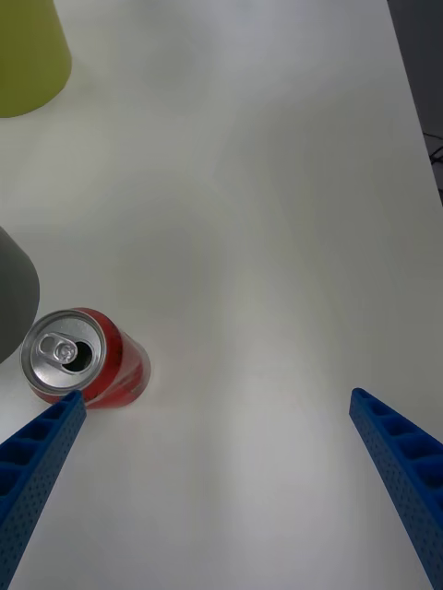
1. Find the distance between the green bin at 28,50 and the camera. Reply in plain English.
The green bin at 28,50 has a depth from the camera of 39cm.
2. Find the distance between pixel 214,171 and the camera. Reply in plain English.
Pixel 214,171 has a depth from the camera of 41cm.
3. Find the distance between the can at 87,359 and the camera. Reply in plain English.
The can at 87,359 has a depth from the camera of 23cm.
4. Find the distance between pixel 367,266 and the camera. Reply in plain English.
Pixel 367,266 has a depth from the camera of 37cm.
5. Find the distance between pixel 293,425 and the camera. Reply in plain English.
Pixel 293,425 has a depth from the camera of 33cm.
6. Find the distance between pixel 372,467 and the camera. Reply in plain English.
Pixel 372,467 has a depth from the camera of 31cm.
